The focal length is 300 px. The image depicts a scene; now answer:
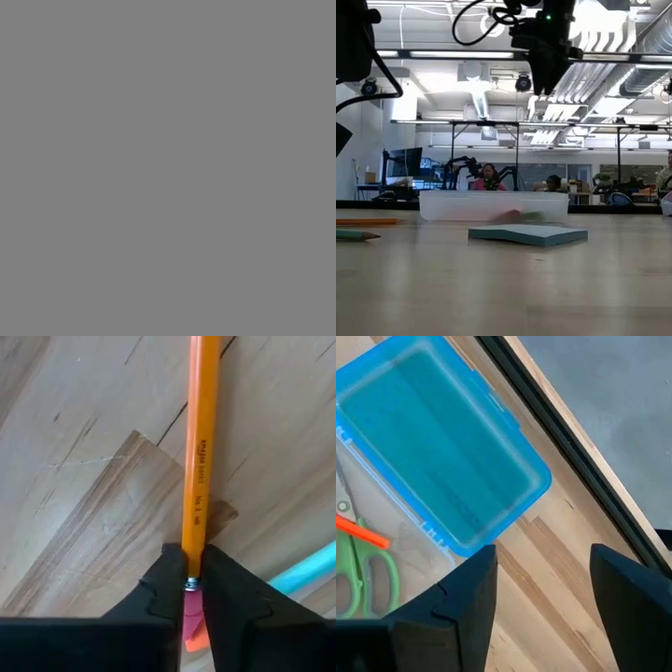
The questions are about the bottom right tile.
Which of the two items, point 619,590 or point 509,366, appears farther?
point 509,366

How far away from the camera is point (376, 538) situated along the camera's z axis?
0.964ft

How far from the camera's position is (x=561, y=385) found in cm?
125.2

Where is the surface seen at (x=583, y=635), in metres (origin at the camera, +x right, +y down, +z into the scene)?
(0.099, 0.162, 0.367)

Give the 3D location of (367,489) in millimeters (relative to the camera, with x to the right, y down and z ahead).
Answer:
(-137, -15, 310)

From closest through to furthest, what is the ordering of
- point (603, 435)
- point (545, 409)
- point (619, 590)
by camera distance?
point (619, 590) → point (545, 409) → point (603, 435)

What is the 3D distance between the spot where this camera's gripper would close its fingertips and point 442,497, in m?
0.239

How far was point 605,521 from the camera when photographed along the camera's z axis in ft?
1.235

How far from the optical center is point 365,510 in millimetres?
310

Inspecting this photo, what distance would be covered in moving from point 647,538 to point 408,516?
28.8 cm

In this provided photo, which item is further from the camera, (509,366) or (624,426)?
(624,426)

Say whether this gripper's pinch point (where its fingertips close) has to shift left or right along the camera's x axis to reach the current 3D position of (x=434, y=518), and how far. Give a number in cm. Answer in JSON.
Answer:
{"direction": "left", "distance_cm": 9.0}

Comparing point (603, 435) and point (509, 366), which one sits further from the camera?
point (603, 435)

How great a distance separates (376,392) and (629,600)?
1.068 feet

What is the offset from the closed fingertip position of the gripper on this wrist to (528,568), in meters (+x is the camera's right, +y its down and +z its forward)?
(0.013, 0.057, 0.244)

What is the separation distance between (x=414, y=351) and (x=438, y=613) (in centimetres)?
33.3

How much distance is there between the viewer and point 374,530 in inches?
12.23

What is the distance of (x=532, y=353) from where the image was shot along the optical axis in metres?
1.226

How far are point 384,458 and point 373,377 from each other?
0.084 meters

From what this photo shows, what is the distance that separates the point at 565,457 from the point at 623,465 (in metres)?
1.052

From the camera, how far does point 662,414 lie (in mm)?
1369

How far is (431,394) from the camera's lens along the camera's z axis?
13.06 inches

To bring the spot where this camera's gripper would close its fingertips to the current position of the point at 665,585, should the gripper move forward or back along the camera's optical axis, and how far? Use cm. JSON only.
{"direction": "back", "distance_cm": 3.8}

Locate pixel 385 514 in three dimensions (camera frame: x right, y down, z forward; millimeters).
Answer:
(-120, 11, 314)

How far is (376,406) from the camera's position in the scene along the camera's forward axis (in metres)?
0.319

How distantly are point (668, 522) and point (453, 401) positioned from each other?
132.6 cm

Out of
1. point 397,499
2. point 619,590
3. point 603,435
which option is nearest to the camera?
point 619,590
